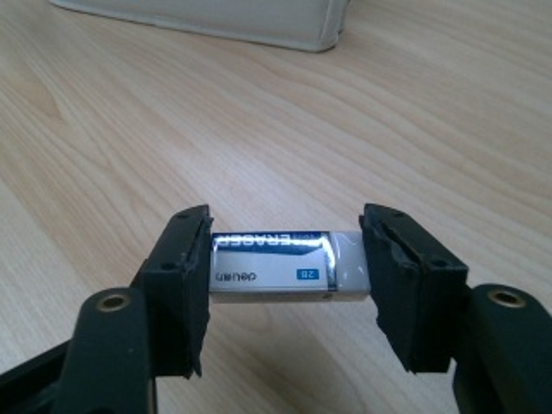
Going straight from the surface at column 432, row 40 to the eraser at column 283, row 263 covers 219 millimetres.
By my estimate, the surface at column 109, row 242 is 148 millimetres from the camera.
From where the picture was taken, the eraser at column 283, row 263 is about 85 millimetres away.
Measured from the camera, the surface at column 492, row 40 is 243 millimetres away.
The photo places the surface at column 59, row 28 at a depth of 239 millimetres.
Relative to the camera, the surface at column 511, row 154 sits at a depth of 185 millimetres.
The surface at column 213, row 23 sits 229 millimetres from the camera.
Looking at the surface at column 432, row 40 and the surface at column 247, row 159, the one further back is the surface at column 432, row 40.
